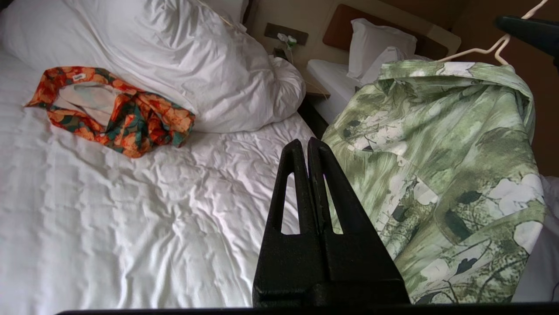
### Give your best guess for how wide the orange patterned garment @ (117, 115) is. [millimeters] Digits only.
201

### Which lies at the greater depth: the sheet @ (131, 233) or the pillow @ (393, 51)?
pillow

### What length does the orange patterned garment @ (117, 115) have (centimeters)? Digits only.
45.7

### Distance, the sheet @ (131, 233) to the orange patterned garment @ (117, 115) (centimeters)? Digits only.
35.3

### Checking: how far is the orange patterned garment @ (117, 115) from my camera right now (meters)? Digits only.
0.793

